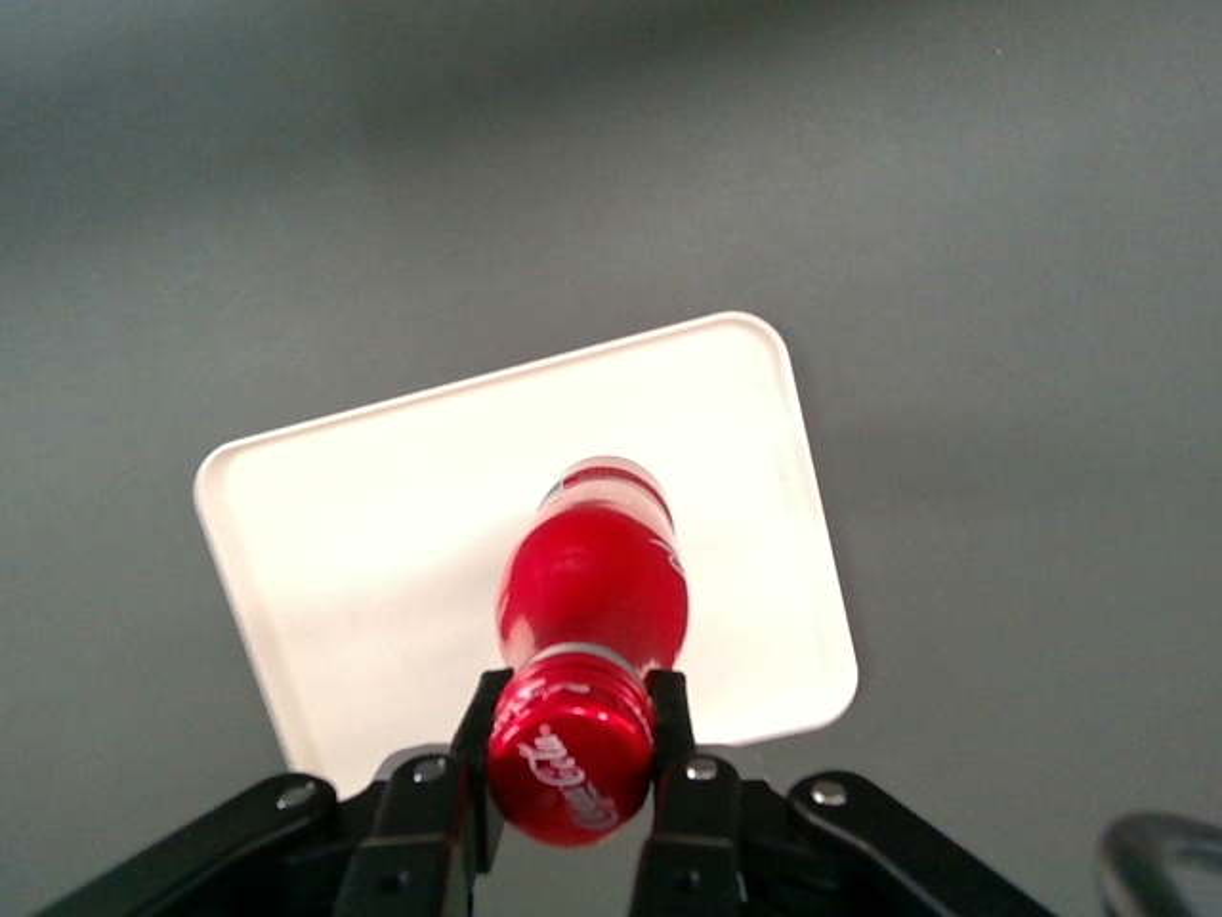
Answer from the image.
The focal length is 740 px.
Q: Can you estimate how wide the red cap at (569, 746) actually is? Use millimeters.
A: 26
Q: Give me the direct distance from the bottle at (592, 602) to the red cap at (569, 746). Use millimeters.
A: 44
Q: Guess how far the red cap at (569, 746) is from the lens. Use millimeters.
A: 113
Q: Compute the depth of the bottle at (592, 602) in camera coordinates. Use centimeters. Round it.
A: 15
